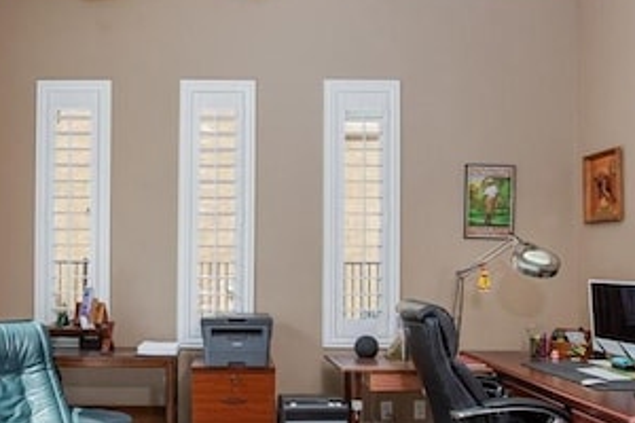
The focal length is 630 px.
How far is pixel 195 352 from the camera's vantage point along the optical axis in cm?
387

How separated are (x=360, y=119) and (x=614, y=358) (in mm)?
1966

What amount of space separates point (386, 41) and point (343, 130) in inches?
24.9

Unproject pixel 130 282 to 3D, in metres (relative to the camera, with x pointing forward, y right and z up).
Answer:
(3.84, -1.19, -0.45)

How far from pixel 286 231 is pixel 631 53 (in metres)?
2.14

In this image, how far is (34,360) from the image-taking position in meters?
3.04

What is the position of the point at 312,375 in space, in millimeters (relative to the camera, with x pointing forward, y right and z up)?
(4015, -48, -1056)

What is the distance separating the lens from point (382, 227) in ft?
13.6

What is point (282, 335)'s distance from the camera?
3994 millimetres

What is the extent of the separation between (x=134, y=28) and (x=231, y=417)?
2.49 metres

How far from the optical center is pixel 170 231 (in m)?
3.91

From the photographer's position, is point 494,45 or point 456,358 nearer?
point 456,358

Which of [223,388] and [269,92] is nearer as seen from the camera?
[223,388]

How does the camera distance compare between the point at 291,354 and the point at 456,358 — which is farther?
the point at 291,354

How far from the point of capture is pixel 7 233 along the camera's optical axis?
3.73 meters

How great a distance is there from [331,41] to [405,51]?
479 mm

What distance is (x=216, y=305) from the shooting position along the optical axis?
3.94m

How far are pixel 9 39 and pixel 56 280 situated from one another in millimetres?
1569

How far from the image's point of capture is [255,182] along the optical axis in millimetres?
4022

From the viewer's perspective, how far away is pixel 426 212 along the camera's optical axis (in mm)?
4196

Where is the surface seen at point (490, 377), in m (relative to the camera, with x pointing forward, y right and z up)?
(3.54, 0.90, -0.91)
